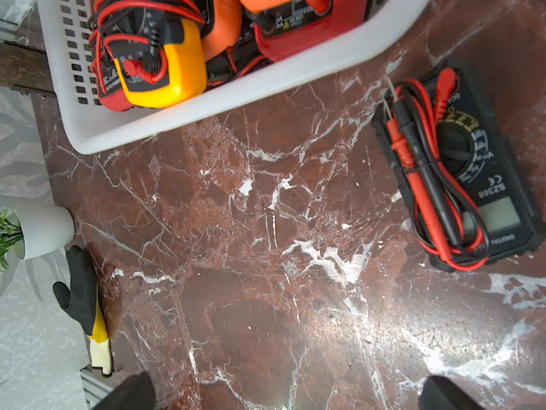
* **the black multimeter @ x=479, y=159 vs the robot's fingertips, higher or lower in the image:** higher
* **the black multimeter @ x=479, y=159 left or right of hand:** right
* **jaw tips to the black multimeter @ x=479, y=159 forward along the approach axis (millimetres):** 108
